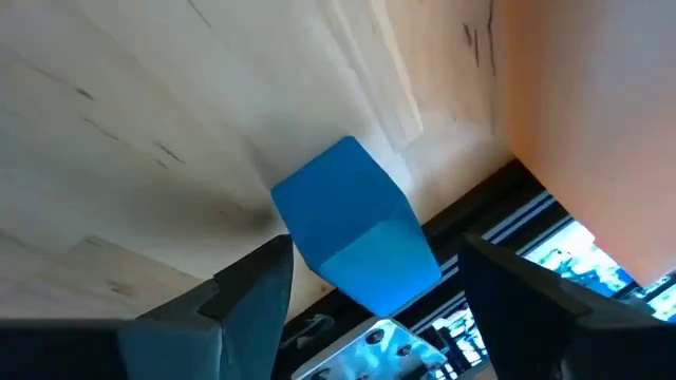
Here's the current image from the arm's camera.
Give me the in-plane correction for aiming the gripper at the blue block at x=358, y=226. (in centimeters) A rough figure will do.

1 centimeter left and 2 centimeters up

